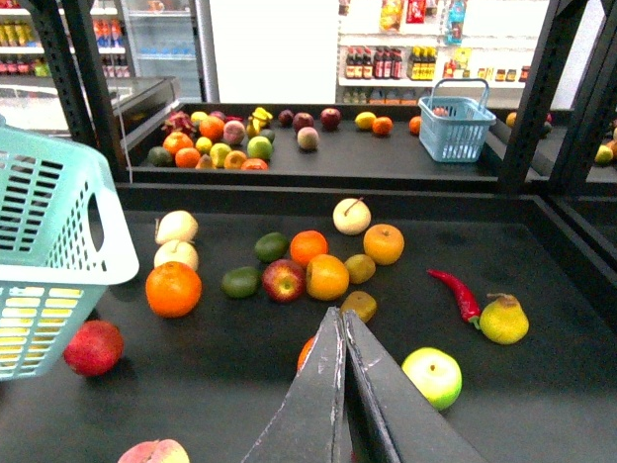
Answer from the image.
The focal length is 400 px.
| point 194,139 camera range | 150.4 centimeters |
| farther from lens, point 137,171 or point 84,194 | point 137,171 |
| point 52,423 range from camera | 53.6 centimeters |
